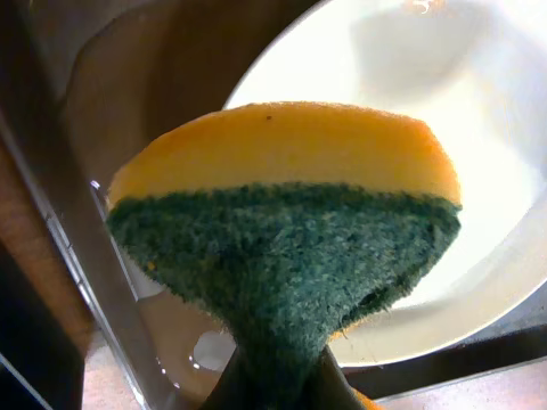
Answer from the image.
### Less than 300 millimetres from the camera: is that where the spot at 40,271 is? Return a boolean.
true

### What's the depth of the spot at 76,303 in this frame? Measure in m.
The camera is 0.175 metres from the spot at 76,303.

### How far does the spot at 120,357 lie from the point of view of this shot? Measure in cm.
The camera is 18.8 centimetres from the spot at 120,357.

